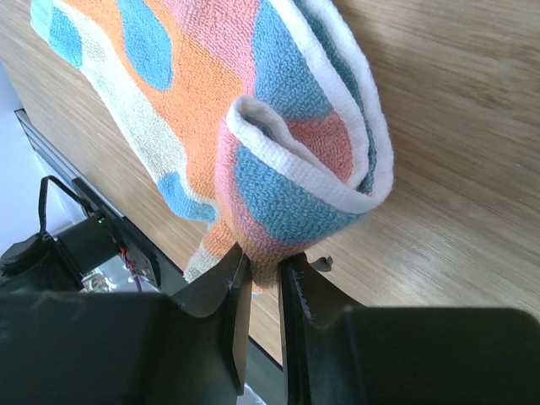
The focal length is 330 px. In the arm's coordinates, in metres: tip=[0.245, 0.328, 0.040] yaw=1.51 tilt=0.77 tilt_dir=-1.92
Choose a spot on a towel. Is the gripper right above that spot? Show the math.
Towel: pixel (245, 103)
Where the gripper would land: (302, 214)
Gap right in the image ≈ -0.004 m
Gap up in the image ≈ 0.066 m
Image right, in the arm's axes = (cos(yaw), sin(yaw)) = (cos(1.51), sin(1.51)) = (0.061, 0.998)
Image up, in the arm's axes = (-sin(yaw), cos(yaw)) = (-0.998, 0.061)
Move = gap right × image right + gap up × image up = -0.004 × (0.061, 0.998) + 0.066 × (-0.998, 0.061) = (-0.066, 0.000) m
Goal = tip + move = (0.245, 0.328) + (-0.066, 0.000) = (0.179, 0.328) m
Distance to move = √((-0.066)² + 0.000²) = 0.066 m
Lined up (within 0.02 m)? 0.066 ≥ 0.02, so no
